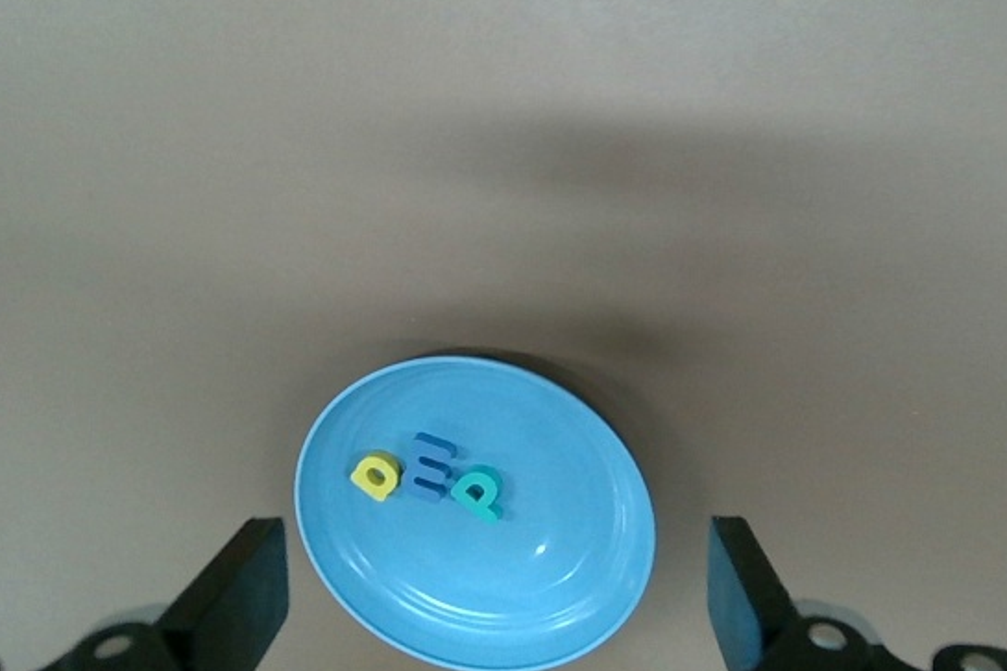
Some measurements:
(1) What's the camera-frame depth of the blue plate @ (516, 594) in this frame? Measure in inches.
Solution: 16.2 inches
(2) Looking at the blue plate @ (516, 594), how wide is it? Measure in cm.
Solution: 19.4 centimetres
